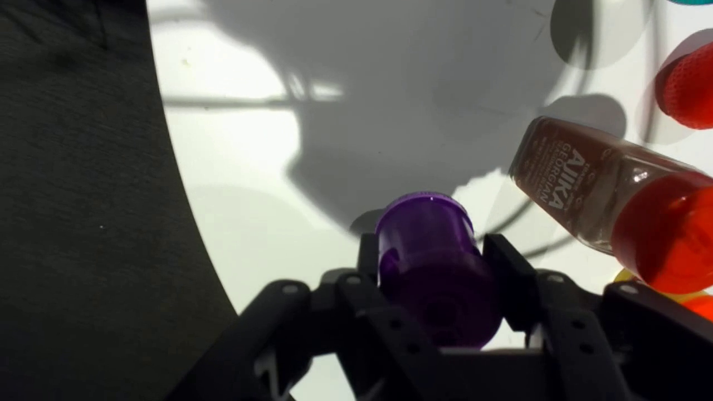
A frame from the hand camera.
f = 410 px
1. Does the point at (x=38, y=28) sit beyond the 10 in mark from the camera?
Yes
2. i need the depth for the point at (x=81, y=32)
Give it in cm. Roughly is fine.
Estimated at 87 cm.
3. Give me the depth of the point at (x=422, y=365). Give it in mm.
It's about 82 mm away.
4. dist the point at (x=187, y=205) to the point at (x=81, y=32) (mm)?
Roughly 435 mm in a straight line.
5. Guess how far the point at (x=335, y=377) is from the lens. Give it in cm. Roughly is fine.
That's 30 cm.
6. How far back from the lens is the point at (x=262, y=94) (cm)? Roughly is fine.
Around 22 cm.
